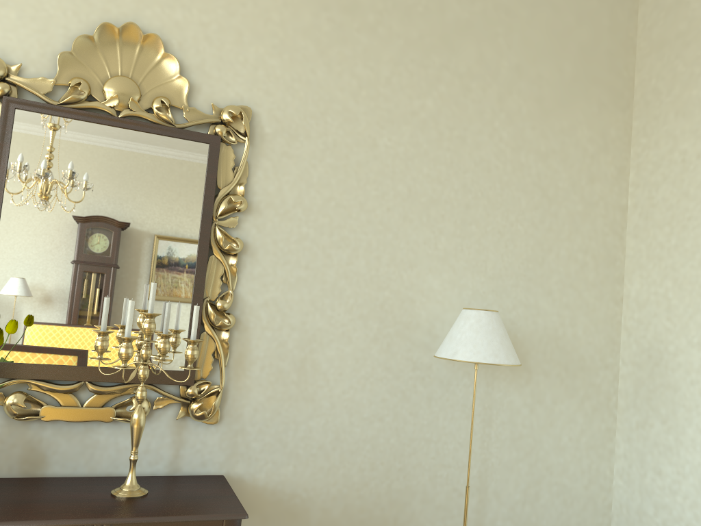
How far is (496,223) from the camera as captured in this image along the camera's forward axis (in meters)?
3.13

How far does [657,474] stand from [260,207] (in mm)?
2393

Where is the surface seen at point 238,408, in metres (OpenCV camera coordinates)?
(-0.48, 0.62, 2.60)

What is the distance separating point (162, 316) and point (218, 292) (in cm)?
25

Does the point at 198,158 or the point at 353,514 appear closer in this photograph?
the point at 198,158

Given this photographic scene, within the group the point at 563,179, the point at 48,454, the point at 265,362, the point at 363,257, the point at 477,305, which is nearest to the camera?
the point at 48,454

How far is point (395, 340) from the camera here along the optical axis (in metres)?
2.89

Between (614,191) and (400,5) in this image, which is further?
(614,191)

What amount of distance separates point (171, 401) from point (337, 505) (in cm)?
90

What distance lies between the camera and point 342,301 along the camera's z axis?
9.18 feet

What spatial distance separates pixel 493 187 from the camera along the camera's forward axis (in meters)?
3.13

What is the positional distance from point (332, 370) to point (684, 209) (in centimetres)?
198

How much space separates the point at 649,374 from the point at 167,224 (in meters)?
2.54

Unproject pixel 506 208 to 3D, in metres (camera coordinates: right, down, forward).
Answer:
(0.81, -0.28, 3.16)

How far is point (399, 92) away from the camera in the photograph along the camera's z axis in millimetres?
2954

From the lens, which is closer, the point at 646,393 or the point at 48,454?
the point at 48,454

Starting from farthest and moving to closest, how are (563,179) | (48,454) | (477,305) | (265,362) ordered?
1. (563,179)
2. (477,305)
3. (265,362)
4. (48,454)

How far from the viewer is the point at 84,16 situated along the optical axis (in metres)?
2.45

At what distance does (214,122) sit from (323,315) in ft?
3.18

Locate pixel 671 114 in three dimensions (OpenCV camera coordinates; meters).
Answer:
(1.72, -0.79, 3.25)

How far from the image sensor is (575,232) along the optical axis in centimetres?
331

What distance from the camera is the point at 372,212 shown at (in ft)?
9.43

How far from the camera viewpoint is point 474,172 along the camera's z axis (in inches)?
122
